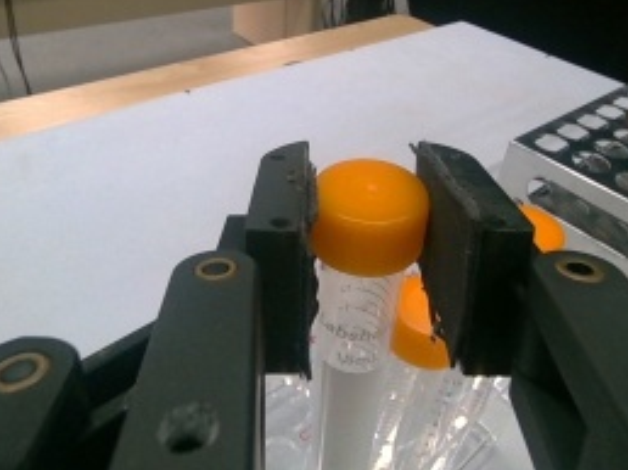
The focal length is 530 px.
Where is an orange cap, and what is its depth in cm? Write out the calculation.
Location: (371, 222)
Edge pixels: (364, 276), (376, 162)
Size in the image = √((376 − 364)² + (276 − 162)²) = 115 px
Physical size ≈ 1.9 cm
Depth = focal length × physical size / size in the image = 530 × 1.9 / 115 = 8.8 cm
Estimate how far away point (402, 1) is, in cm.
166.3
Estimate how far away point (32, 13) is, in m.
1.423
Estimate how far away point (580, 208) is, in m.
0.281
